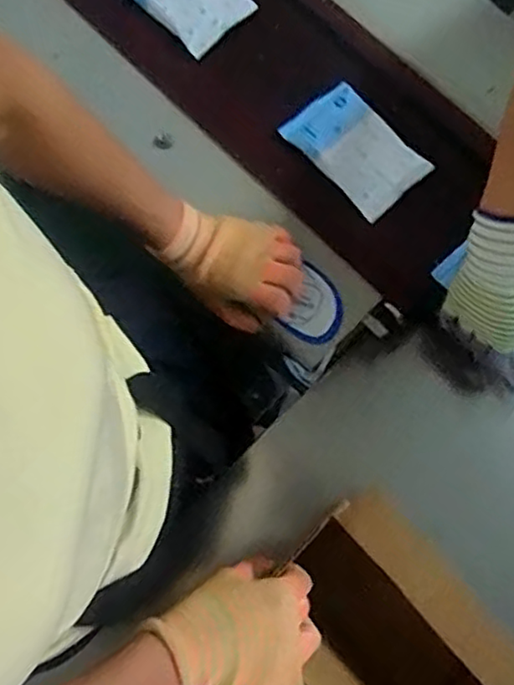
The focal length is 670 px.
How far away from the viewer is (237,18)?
2.308 ft

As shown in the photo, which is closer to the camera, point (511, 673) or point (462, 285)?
point (511, 673)

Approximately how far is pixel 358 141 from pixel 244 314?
0.205 meters

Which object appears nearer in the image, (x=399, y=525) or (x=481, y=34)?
(x=399, y=525)

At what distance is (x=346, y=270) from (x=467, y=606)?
0.318 meters

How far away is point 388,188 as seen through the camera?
646 mm

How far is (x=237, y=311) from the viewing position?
64.1 cm

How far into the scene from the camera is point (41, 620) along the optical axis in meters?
0.275

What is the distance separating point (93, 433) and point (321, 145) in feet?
1.496

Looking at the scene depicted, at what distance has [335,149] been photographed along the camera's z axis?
0.656 metres

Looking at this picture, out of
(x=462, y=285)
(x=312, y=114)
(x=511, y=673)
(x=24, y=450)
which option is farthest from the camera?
(x=312, y=114)

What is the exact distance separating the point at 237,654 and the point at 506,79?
0.579m

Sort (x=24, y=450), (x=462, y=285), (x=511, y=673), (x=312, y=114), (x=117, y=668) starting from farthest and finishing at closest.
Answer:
1. (x=312, y=114)
2. (x=462, y=285)
3. (x=511, y=673)
4. (x=117, y=668)
5. (x=24, y=450)

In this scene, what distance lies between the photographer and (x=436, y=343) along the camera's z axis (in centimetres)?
73.2

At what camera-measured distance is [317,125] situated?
663 millimetres

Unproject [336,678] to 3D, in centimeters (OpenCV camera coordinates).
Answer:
(6.4, 27.0, 52.9)

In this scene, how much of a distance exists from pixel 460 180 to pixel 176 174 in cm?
28.6

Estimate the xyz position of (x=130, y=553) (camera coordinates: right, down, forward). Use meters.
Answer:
(-0.084, 0.142, 0.461)

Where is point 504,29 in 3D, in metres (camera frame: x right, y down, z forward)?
(0.253, -0.319, 0.664)

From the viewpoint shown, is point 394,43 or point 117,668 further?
point 394,43

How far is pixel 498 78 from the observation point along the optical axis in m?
0.656

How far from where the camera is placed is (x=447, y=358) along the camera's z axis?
0.735 meters

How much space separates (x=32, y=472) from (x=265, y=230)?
409mm
